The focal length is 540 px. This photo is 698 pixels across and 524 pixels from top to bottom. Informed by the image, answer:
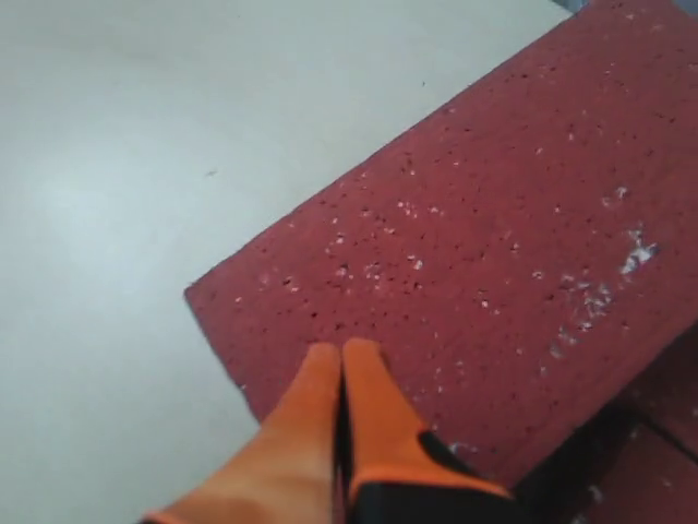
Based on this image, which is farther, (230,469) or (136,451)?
(136,451)

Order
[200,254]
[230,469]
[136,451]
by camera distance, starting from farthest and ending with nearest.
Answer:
[200,254]
[136,451]
[230,469]

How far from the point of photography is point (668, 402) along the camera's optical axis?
0.724 ft

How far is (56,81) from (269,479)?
365 millimetres

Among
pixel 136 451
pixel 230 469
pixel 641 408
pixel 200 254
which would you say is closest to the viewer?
pixel 230 469

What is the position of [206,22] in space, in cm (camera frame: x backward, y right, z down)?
(-36.7, -9.5, -14.8)

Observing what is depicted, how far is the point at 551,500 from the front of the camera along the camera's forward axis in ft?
0.69

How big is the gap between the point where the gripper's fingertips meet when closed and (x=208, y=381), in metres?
0.18

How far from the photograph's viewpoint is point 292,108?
13.40 inches

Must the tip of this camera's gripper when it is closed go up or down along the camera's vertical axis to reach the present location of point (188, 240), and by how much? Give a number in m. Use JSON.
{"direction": "up", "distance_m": 0.032}

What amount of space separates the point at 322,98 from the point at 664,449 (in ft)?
0.84

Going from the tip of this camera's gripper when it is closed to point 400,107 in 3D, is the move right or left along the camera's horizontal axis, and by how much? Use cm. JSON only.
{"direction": "right", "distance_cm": 3.4}

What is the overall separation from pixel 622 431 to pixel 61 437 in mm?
260

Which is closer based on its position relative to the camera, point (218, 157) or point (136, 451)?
point (136, 451)

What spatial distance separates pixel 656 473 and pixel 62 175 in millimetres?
339

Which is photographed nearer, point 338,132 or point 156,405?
point 156,405

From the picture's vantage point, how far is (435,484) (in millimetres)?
67

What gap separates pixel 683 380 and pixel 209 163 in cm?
26.6

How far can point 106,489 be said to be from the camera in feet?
0.86

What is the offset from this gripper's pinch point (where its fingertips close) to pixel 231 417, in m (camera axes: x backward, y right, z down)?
(-0.154, -0.058, 0.058)

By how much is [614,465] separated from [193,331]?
20.6cm

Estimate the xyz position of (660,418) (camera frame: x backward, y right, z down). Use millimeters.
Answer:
(-219, 126, 72)

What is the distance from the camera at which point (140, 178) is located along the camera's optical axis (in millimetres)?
324

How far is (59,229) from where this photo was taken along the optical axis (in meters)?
0.31

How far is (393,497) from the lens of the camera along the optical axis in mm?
64

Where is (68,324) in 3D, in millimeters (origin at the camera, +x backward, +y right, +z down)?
(-292, -150, 46)

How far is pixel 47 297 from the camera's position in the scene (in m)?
0.30
